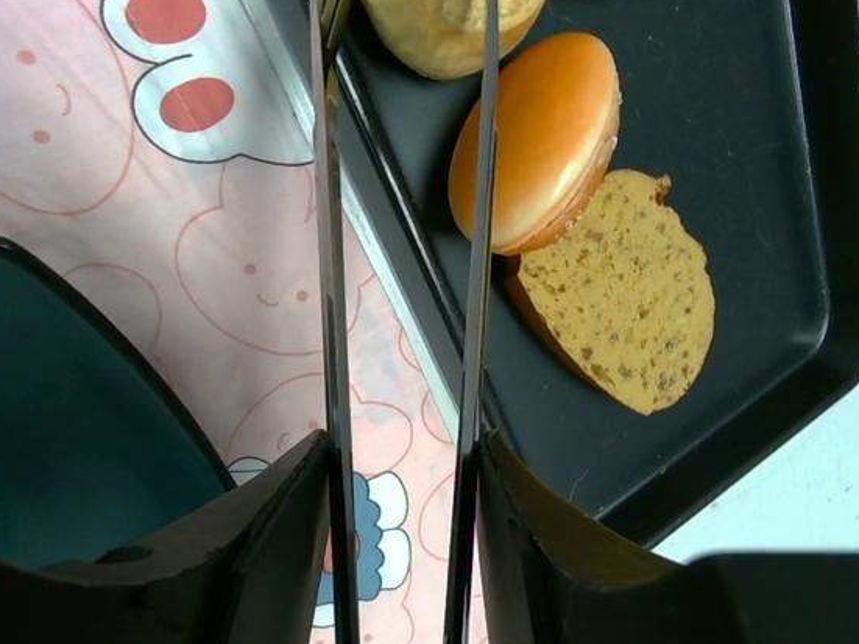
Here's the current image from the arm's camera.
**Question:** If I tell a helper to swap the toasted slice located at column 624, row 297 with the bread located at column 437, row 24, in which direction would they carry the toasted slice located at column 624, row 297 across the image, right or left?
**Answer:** left

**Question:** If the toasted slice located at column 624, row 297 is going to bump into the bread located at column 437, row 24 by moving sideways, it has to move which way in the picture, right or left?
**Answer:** left

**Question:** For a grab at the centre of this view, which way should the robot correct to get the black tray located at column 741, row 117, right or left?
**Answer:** right

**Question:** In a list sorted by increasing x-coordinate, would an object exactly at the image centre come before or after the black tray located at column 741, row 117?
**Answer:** before

